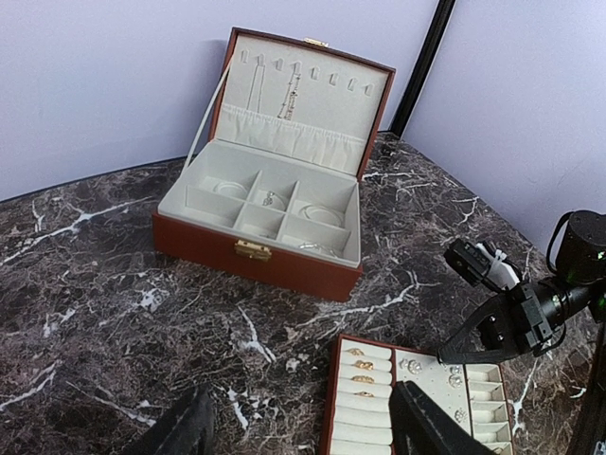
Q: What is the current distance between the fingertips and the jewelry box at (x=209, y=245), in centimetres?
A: ~26.5cm.
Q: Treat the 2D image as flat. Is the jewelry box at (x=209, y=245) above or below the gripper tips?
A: Above.
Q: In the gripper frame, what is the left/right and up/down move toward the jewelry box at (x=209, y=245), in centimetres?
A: Left: 9.4cm, down: 6.5cm.
